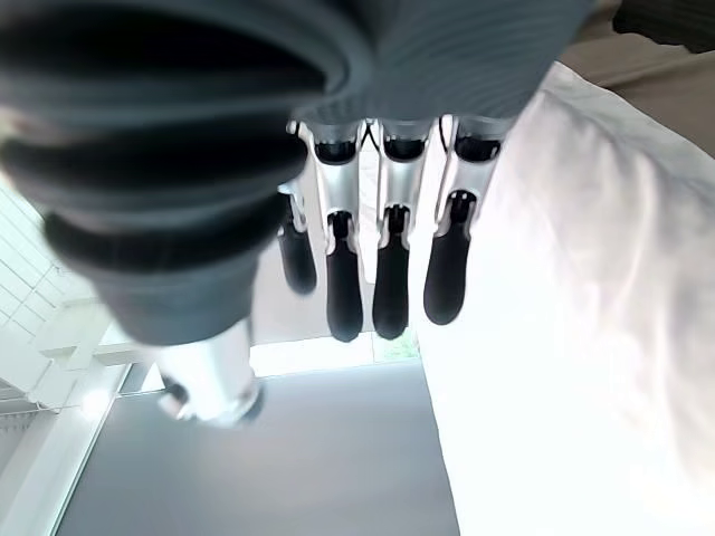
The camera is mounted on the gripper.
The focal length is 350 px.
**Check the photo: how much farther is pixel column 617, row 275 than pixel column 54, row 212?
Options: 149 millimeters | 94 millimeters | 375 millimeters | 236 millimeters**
236 millimeters

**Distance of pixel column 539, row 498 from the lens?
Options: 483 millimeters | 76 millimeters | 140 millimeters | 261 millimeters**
483 millimeters

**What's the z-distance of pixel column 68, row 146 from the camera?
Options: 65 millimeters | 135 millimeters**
65 millimeters

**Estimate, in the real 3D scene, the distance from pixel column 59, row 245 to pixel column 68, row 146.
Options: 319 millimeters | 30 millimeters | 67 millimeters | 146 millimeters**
67 millimeters

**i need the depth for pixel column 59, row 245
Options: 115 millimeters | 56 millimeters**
115 millimeters

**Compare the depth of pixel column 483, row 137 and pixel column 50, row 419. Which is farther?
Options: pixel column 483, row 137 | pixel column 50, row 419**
pixel column 50, row 419

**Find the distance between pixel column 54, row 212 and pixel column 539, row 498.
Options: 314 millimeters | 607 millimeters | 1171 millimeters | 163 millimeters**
607 millimeters

